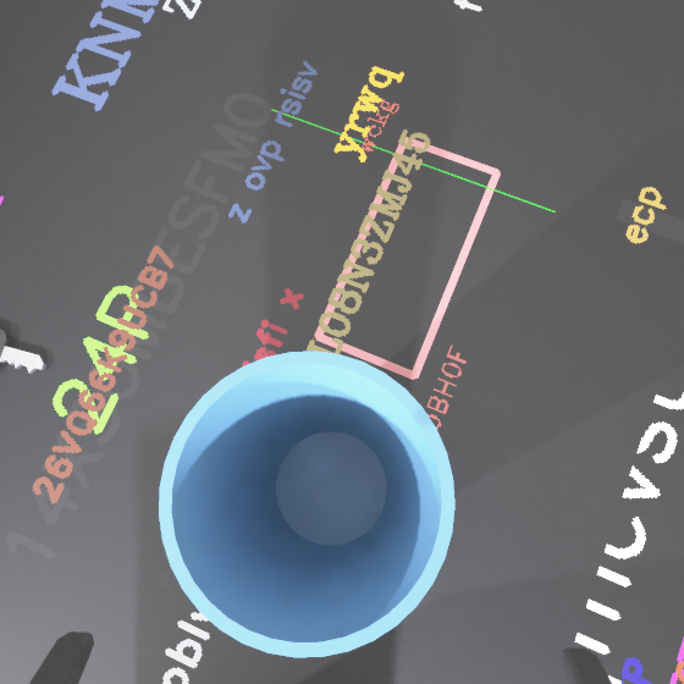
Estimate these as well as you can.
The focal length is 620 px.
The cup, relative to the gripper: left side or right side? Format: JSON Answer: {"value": "left"}
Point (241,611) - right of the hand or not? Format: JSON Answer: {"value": false}
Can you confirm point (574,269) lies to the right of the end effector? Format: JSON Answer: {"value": true}
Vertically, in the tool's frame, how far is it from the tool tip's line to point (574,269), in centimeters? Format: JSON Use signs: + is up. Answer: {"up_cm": 1.2}
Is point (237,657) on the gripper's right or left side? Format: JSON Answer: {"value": "left"}
